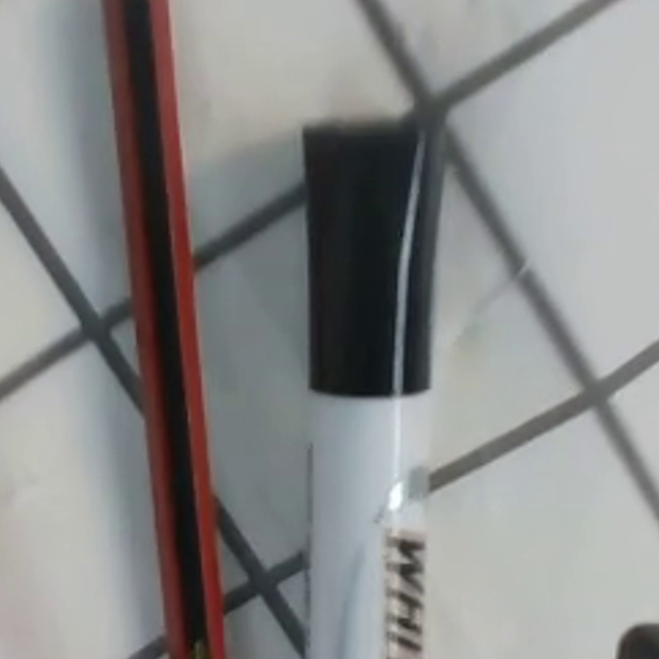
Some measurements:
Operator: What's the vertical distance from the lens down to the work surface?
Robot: 19 cm
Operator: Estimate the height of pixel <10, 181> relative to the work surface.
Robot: 0 cm
